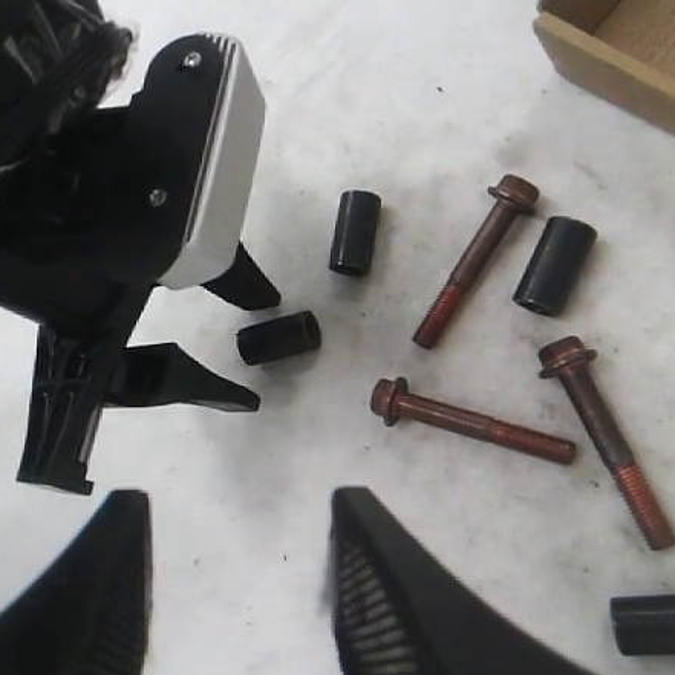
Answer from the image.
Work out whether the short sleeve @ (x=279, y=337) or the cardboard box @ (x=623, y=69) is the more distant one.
The short sleeve
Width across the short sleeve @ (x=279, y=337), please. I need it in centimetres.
~1.8 centimetres
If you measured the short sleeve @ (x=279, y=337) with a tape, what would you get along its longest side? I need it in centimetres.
~3.7 centimetres
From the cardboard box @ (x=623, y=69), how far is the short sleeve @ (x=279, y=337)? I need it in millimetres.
~159 millimetres
